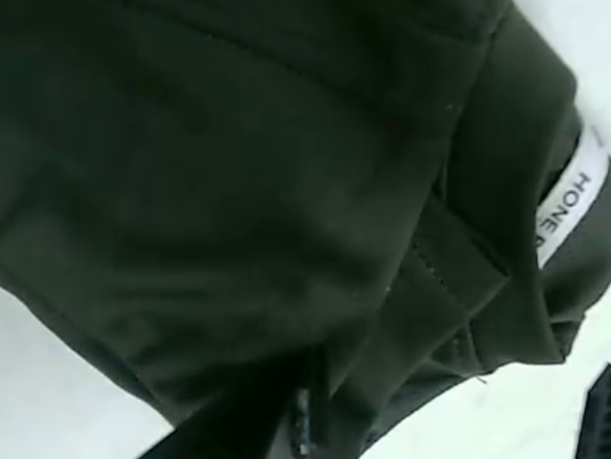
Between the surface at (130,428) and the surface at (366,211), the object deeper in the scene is the surface at (130,428).
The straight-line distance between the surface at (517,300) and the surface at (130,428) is 10.2 centimetres.
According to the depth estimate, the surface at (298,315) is 13.7 centimetres from the camera.
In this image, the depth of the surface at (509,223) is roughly 13.9 centimetres.
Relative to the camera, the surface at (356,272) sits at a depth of 13.4 centimetres.
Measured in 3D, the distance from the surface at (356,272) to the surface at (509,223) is 3.4 centimetres.
